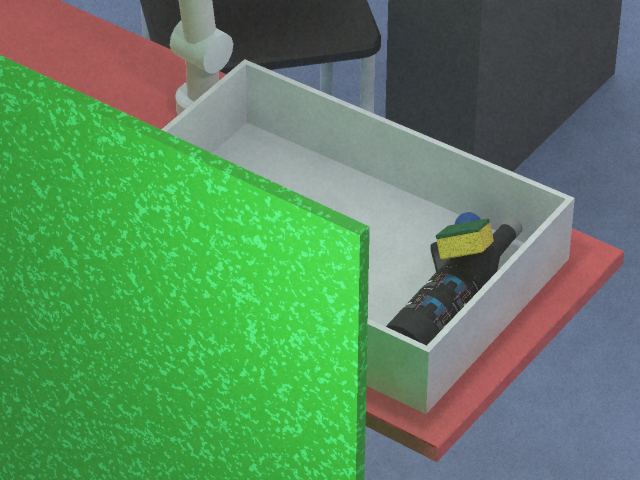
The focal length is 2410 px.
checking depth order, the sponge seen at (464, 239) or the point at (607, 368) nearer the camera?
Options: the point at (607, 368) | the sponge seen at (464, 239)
the sponge seen at (464, 239)
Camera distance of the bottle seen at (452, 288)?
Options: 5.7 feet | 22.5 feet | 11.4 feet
11.4 feet
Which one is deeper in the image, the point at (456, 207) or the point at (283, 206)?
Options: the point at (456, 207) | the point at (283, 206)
the point at (456, 207)
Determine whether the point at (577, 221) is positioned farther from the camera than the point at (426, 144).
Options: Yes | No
Yes
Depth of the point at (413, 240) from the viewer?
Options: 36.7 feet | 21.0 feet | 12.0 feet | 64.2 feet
12.0 feet
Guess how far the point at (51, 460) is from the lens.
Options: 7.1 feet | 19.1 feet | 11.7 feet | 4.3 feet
11.7 feet
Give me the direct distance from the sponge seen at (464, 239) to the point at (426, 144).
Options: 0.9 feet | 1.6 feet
0.9 feet
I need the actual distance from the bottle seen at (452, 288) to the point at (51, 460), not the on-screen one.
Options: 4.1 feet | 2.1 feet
2.1 feet
